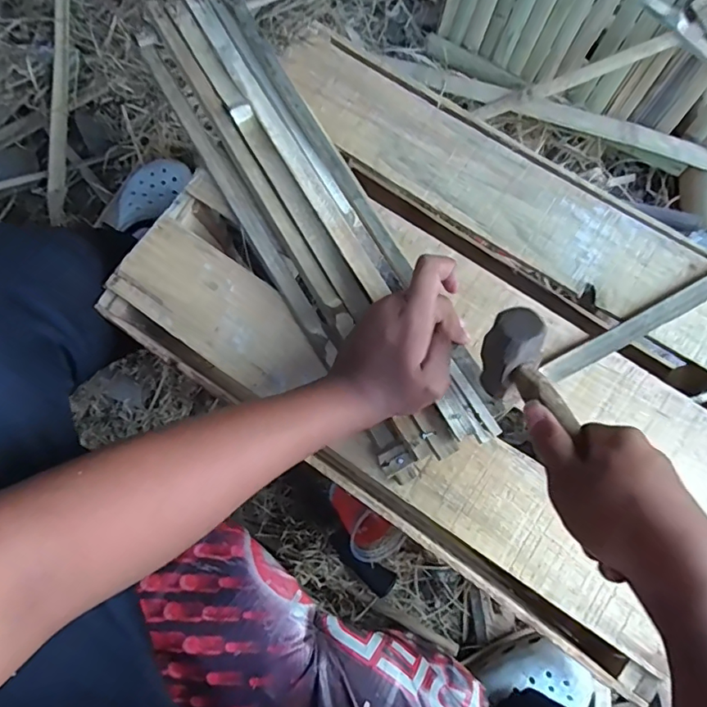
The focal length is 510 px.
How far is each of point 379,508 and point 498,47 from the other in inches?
31.94

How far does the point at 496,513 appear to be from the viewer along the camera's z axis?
0.438 metres

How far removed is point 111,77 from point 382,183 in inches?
21.36

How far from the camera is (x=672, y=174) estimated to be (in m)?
0.843

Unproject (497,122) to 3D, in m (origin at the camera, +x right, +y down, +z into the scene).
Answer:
(0.245, -0.393, 0.877)

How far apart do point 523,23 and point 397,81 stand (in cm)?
46.8

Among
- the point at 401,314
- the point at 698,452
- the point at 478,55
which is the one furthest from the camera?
the point at 478,55

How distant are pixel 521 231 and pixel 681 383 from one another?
0.332m

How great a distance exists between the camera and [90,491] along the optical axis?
0.279m

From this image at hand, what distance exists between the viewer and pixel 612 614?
41.5 cm

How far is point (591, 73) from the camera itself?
77.8 cm

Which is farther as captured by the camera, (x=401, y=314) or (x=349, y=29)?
(x=349, y=29)

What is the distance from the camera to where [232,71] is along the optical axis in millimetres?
510

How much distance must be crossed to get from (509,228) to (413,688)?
1.494ft

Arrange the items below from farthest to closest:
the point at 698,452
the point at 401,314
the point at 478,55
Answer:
1. the point at 478,55
2. the point at 698,452
3. the point at 401,314

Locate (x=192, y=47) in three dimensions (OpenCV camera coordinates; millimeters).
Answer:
(-161, -306, 517)

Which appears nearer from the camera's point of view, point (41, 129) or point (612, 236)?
point (612, 236)

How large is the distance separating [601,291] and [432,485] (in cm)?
23.3

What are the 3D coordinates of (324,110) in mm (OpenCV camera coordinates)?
(-29, -243, 516)

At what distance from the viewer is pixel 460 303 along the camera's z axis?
0.474 m

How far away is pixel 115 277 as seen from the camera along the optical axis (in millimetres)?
492

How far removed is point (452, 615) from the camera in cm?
73.5

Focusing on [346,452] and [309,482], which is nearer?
[346,452]
